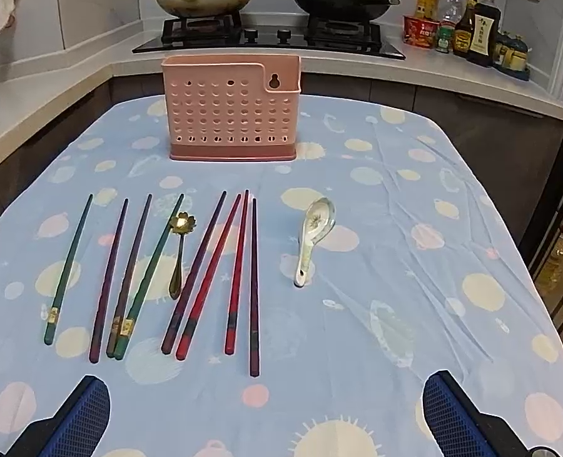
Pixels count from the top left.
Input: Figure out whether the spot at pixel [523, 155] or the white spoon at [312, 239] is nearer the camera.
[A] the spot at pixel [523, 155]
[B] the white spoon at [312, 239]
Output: B
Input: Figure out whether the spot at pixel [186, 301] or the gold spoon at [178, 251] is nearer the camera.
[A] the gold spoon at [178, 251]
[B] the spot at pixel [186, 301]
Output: B
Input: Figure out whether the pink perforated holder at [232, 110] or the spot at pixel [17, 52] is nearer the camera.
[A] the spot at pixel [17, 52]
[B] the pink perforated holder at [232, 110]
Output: B
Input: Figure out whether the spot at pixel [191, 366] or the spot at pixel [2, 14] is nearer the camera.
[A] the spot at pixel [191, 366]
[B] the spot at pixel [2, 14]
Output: A
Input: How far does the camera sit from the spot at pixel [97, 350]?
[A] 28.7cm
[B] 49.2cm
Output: A
